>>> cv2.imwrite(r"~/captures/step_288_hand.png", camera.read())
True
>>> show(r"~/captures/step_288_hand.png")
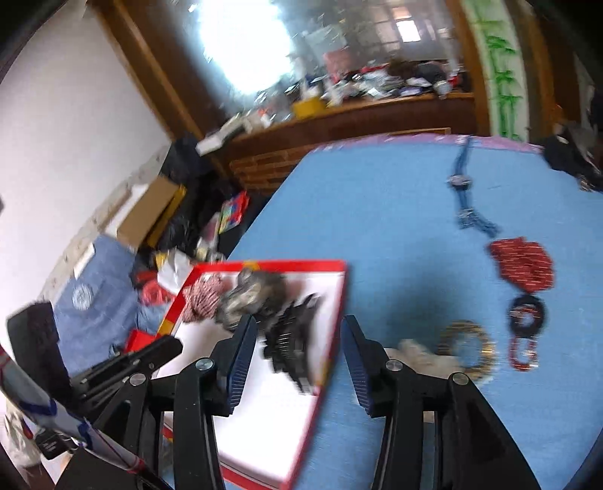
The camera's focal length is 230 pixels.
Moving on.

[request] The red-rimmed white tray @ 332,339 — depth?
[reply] Maybe 21.6 centimeters.
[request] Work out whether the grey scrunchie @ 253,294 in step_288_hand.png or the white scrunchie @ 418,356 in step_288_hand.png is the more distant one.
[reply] The grey scrunchie is further away.
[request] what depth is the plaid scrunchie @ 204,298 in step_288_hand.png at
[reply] About 30.9 centimeters.
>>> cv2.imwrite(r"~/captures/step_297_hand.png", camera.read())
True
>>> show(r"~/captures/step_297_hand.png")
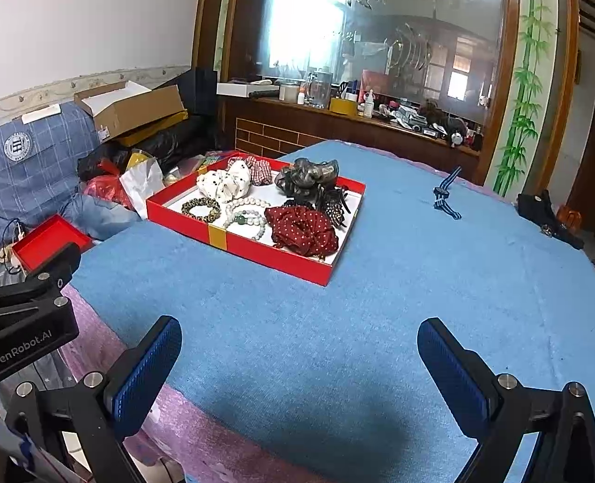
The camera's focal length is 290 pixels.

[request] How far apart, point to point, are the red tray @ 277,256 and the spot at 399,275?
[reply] Straight line: 15.8 centimeters.
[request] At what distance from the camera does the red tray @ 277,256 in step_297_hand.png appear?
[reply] Close to 31.4 centimeters.
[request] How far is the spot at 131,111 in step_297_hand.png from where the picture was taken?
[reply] The spot at 131,111 in step_297_hand.png sits about 87.4 centimeters away.
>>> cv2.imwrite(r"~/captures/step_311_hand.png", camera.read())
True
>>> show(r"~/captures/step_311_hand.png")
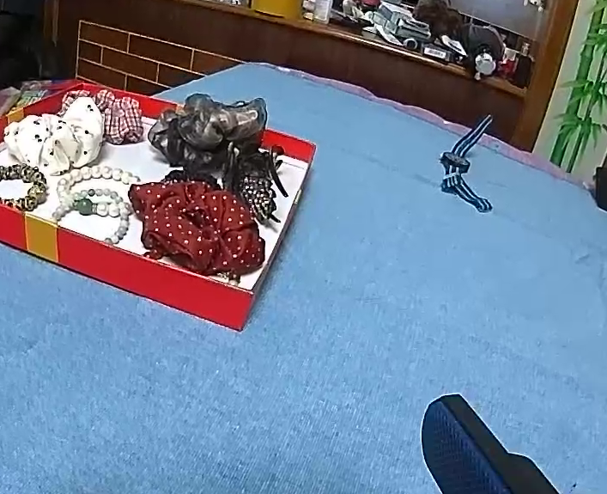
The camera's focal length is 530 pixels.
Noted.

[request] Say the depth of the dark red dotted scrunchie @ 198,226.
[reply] Approximately 34.7 centimeters.
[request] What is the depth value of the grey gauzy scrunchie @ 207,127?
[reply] The depth is 42.0 centimeters.
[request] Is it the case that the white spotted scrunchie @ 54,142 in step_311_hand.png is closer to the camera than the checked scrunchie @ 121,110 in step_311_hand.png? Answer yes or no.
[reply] yes
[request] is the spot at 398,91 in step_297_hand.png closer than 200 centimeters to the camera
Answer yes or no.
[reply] yes
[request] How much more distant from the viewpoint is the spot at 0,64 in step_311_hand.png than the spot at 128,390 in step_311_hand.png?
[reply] The spot at 0,64 in step_311_hand.png is farther by 79.3 centimeters.
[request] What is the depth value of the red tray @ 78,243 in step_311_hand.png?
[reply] 29.9 centimeters.
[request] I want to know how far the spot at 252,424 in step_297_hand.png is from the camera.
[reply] 17.5 centimeters or so.
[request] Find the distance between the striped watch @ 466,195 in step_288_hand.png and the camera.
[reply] The depth is 28.4 centimeters.
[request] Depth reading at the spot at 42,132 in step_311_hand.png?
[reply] Its depth is about 39.0 centimeters.
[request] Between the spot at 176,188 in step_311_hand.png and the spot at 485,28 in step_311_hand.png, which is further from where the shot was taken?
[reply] The spot at 485,28 in step_311_hand.png is deeper.
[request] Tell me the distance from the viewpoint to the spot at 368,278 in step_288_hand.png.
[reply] It's about 27.2 centimeters away.
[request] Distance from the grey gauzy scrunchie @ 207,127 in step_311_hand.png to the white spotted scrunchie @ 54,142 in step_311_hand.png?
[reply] About 12.5 centimeters.
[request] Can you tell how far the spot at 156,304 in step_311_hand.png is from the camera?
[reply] It's roughly 31.1 centimeters from the lens.
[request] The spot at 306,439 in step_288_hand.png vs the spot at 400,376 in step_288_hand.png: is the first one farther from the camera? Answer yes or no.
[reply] yes
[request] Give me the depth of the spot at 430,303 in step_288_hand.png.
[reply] The depth is 21.7 centimeters.
